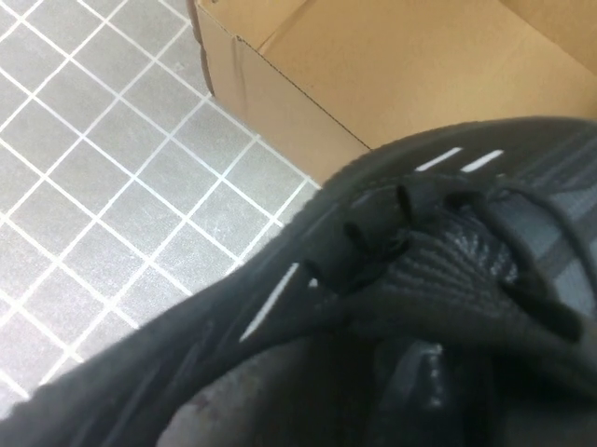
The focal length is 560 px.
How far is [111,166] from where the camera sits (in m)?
0.405

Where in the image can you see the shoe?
[449, 251]

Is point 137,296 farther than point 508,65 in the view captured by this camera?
No

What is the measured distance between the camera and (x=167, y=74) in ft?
1.381

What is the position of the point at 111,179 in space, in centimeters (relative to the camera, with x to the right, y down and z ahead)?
(-12.8, -3.7, 40.3)

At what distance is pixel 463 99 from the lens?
421 mm

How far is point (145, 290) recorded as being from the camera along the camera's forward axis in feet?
1.277

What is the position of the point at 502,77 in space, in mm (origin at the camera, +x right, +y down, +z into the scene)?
(159, -115, 425)

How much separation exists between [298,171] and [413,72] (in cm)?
11.6

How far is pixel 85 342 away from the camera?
0.381 metres

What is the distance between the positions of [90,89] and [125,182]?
7.6cm

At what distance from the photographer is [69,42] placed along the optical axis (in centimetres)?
42.2

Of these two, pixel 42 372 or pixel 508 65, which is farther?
pixel 508 65

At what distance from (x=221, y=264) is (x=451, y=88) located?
0.708 feet

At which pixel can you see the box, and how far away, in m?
(419, 65), 0.425 m

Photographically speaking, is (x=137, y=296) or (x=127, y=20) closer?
(x=137, y=296)

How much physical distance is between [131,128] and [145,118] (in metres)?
0.013

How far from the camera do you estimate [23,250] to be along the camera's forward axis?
391 millimetres

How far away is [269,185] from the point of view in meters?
0.408
